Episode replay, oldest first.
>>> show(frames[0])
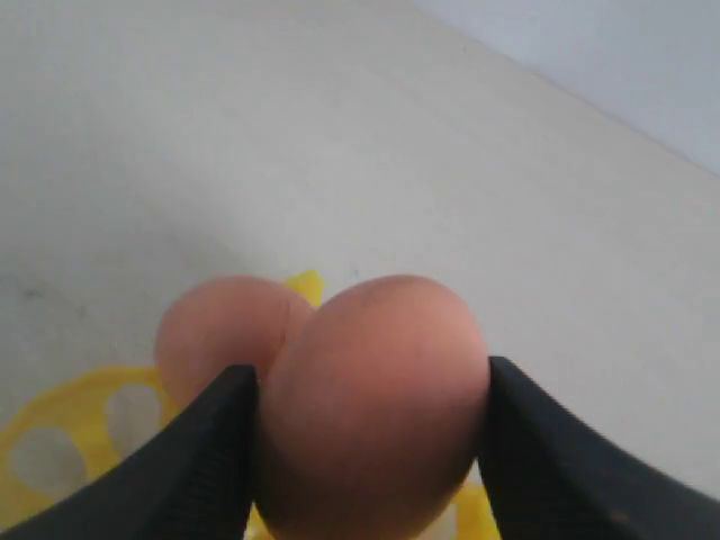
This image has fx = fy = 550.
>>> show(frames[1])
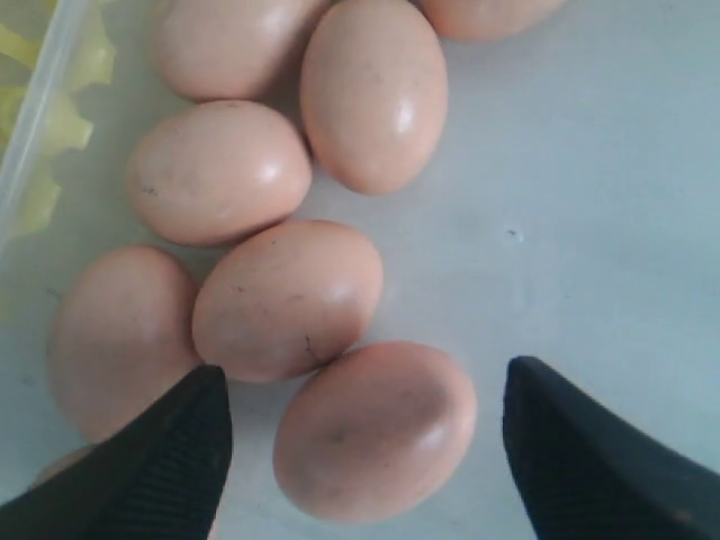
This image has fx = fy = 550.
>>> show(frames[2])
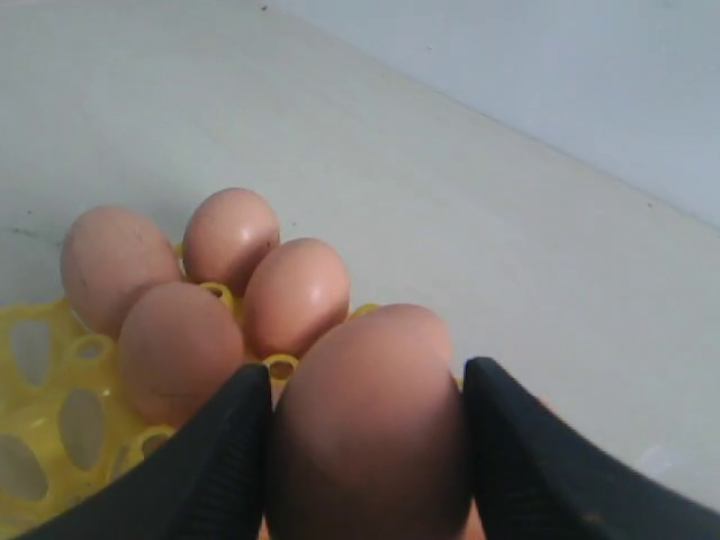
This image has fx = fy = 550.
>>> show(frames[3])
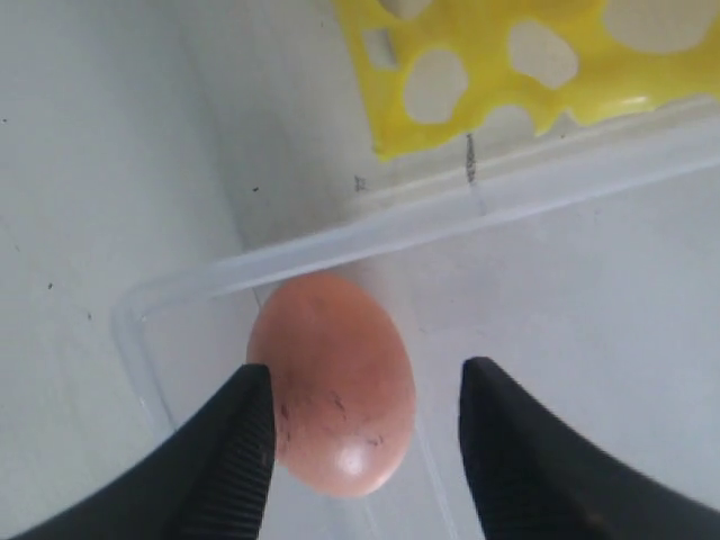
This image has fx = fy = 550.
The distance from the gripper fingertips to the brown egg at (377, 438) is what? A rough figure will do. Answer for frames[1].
2 cm
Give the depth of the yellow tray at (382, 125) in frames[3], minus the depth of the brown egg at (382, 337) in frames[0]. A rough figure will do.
4 cm
